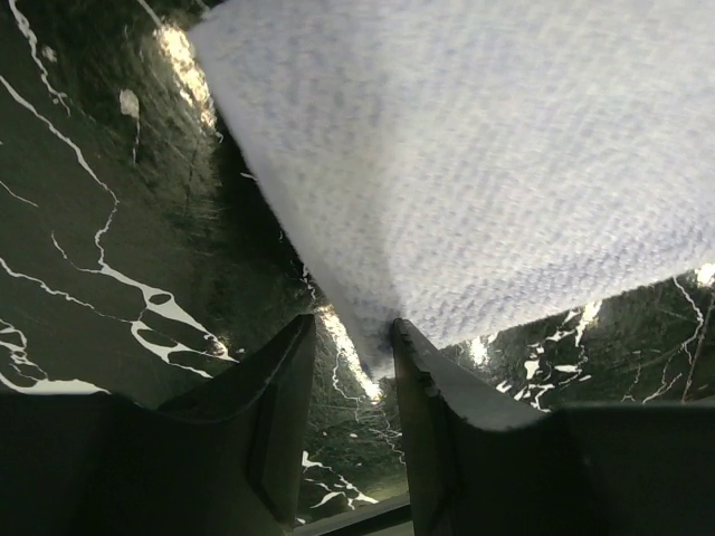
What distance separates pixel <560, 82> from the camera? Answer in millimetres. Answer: 112 mm.
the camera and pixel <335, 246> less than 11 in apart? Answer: Yes.
